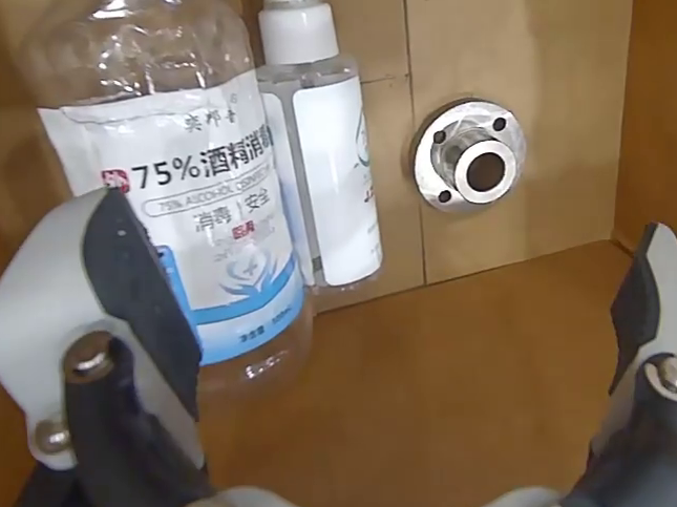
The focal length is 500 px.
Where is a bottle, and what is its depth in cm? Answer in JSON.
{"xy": [141, 70], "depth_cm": 13.9}
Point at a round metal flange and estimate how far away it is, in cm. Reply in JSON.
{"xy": [471, 147], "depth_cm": 21.4}
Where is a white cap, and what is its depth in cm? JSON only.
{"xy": [294, 20], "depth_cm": 17.1}
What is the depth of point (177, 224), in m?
0.15
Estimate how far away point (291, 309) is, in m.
0.19
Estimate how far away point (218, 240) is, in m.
0.16
